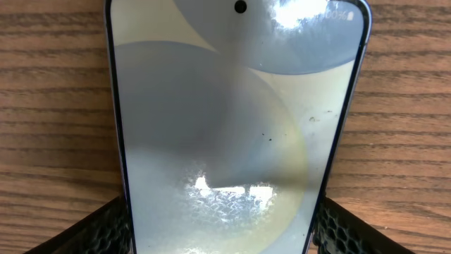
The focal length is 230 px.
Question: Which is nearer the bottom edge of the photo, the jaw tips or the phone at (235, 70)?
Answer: The jaw tips.

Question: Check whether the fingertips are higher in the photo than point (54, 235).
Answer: Yes.

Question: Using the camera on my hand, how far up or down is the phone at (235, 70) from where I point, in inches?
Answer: 2.3 inches up.

